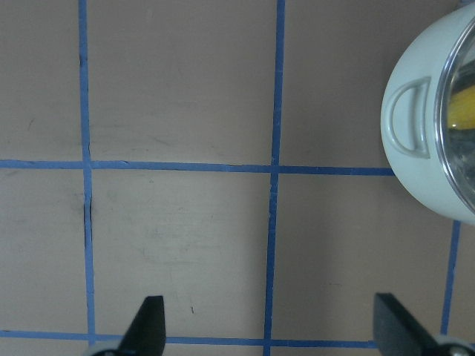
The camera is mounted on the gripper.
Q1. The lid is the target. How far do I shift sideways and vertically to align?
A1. Right: 170 mm, up: 125 mm

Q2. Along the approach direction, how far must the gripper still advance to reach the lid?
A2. 145 mm

